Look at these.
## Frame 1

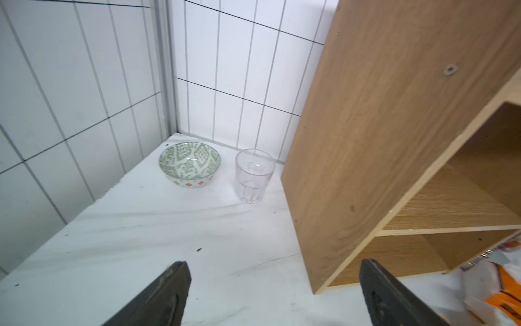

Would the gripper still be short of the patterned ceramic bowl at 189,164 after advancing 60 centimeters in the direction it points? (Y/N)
N.

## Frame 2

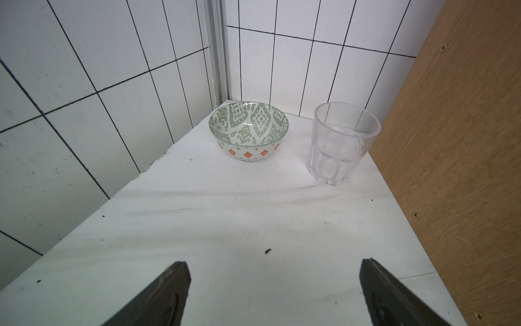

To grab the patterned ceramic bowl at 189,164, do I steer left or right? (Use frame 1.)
Left.

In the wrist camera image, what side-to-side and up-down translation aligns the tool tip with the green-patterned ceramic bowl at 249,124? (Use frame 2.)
3.2 centimeters left and 0.0 centimeters up.

